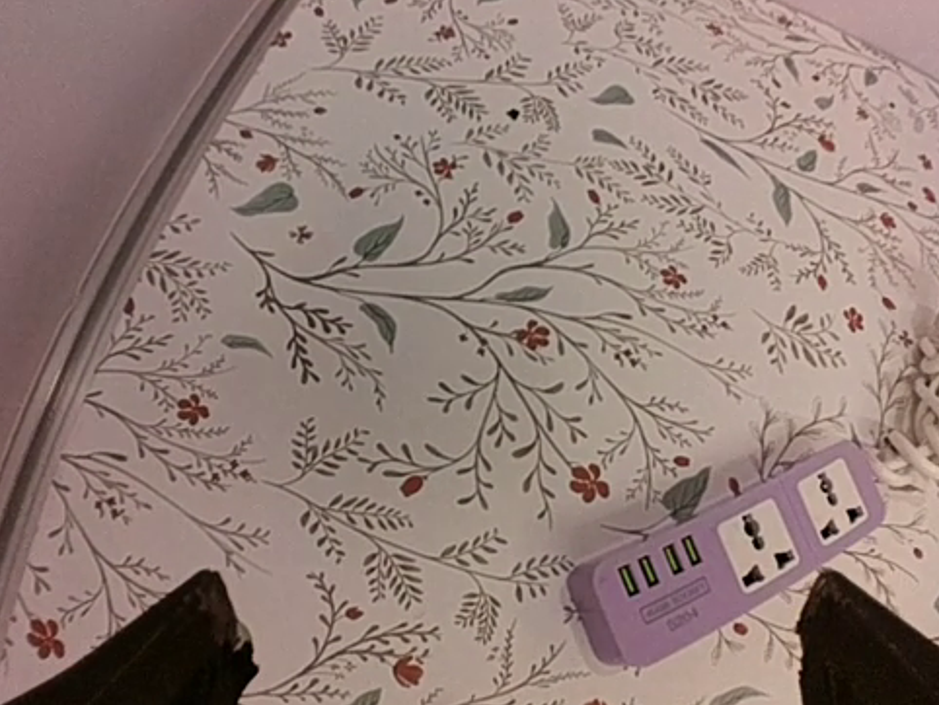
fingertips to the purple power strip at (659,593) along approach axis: 0.107 m.
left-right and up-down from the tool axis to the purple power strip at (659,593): Right 0.057 m; down 0.130 m.
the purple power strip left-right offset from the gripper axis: Right 0.057 m.
